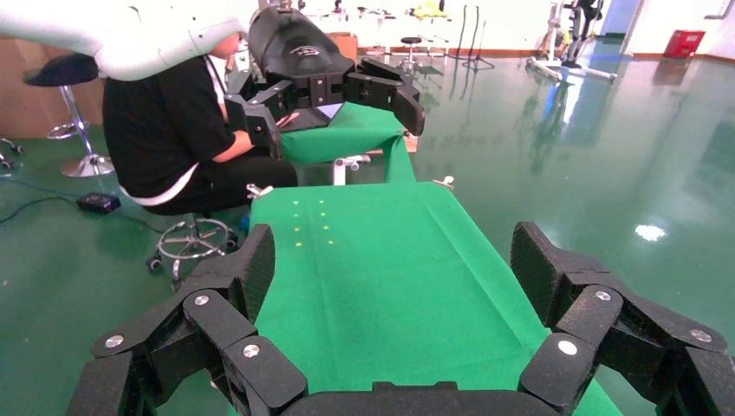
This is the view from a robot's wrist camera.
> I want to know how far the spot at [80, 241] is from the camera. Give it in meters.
About 1.541 meters from the camera.
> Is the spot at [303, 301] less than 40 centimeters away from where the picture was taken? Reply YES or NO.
NO
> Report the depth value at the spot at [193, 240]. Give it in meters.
The depth is 1.463 meters.
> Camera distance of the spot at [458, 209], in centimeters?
98.2 centimeters or so.
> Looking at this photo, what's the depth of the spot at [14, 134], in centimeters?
The spot at [14, 134] sits about 232.8 centimeters away.
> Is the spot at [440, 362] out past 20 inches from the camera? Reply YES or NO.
YES
